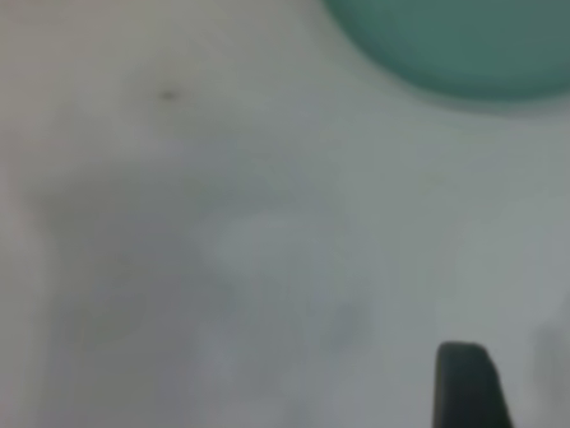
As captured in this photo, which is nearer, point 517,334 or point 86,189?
point 517,334

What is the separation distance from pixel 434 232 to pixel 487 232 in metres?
0.026

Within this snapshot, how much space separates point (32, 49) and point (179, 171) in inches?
4.82

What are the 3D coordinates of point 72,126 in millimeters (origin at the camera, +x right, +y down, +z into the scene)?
(-121, -50, 448)

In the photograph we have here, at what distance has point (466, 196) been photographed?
37.6 centimetres

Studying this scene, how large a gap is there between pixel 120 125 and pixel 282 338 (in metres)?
0.152

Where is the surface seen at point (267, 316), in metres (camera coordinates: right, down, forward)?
(-0.009, 0.053, 0.398)

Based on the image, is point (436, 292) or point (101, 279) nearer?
point (436, 292)

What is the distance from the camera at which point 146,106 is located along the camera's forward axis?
0.436 m

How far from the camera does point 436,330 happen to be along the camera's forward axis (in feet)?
1.218

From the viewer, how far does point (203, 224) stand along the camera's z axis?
416 millimetres

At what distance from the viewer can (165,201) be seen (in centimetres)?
42.5

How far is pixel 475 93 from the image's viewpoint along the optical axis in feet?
1.245

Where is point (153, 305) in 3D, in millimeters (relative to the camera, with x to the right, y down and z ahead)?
(-70, 49, 418)

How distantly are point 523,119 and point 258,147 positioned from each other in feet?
0.446

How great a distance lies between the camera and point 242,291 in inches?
15.92

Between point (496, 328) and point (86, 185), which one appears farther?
point (86, 185)

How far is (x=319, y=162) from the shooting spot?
15.79 inches

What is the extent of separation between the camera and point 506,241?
0.367m

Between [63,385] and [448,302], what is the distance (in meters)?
0.213

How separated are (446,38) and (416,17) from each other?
0.78 inches
